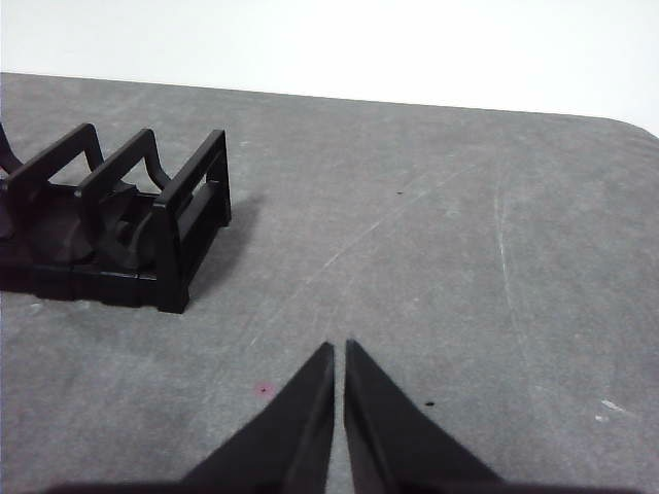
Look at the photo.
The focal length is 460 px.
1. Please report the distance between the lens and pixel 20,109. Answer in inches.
Measured from the camera, pixel 20,109 is 22.1 in away.
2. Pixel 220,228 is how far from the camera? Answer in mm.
Along the camera's viewing axis, pixel 220,228 is 377 mm out.
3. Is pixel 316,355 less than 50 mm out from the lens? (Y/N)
N
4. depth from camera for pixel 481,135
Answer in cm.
Seen from the camera, pixel 481,135 lies at a depth of 60.1 cm.
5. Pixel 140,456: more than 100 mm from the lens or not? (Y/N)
Y
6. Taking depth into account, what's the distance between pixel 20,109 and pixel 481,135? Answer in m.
The 3D distance between pixel 20,109 and pixel 481,135 comes to 0.570 m.
